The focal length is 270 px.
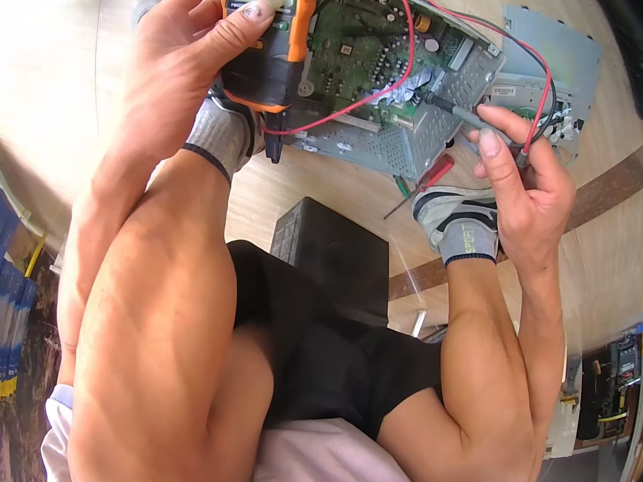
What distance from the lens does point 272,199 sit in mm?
518

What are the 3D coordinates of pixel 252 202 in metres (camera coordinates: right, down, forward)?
(-0.134, -0.076, 0.520)

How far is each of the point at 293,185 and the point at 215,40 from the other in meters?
0.372

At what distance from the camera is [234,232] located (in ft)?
2.101

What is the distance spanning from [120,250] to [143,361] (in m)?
0.072

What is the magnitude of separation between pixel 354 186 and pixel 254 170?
17.3 cm

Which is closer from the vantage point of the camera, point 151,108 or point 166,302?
point 151,108

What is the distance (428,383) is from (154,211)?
1.246ft

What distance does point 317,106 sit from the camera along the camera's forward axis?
30.0 cm

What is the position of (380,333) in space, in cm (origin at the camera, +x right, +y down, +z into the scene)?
(9.7, 14.6, 41.0)

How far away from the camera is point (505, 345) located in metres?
0.232

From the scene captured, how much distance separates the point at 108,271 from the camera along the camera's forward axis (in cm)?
12.6

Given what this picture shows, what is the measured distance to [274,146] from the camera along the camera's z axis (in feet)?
0.826

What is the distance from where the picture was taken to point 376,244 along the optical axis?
22.45 inches

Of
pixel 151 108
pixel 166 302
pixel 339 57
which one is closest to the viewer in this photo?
pixel 151 108

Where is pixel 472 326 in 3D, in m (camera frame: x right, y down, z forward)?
(0.169, 0.089, 0.254)

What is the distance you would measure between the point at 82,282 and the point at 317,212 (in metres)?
0.405

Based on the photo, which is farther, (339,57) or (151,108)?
(339,57)

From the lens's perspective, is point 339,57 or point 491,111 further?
point 339,57

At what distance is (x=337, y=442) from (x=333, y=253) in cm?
34.1

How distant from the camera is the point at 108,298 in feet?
0.380

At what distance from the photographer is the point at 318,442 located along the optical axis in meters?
0.200

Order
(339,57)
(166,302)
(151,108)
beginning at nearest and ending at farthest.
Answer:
(151,108)
(166,302)
(339,57)
